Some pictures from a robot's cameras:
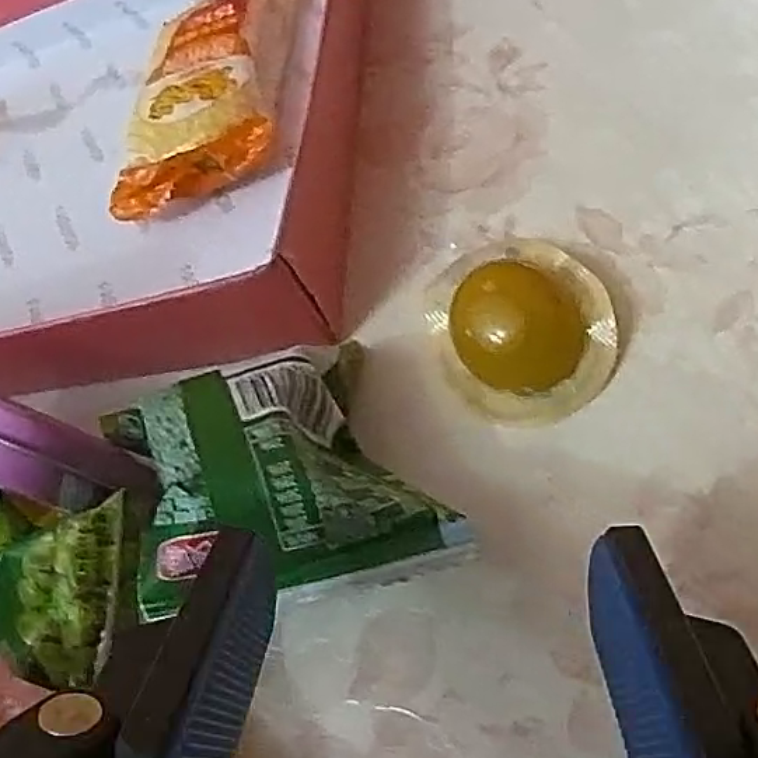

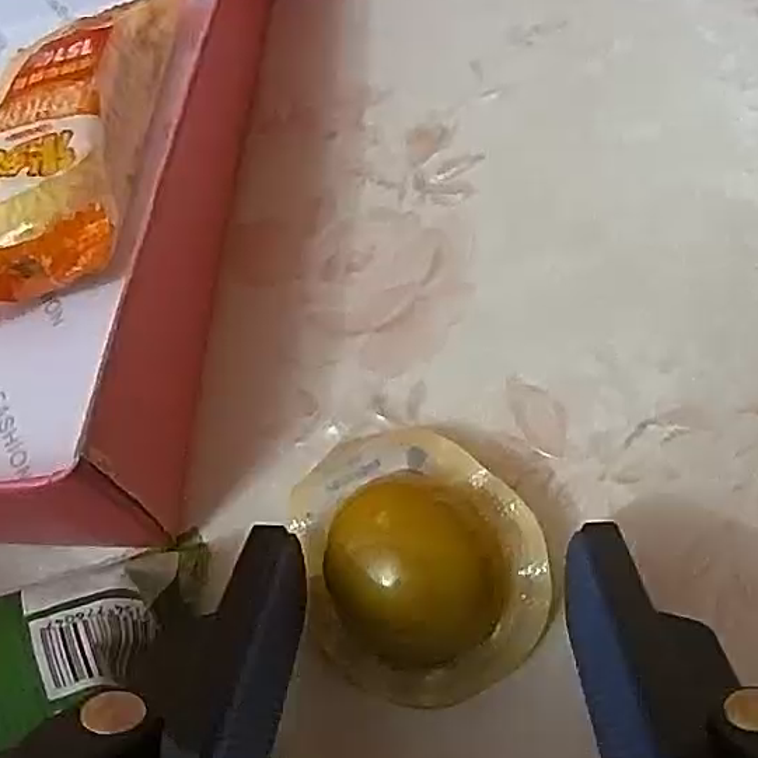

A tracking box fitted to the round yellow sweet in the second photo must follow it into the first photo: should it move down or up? up
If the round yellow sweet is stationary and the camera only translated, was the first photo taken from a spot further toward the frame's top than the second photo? no
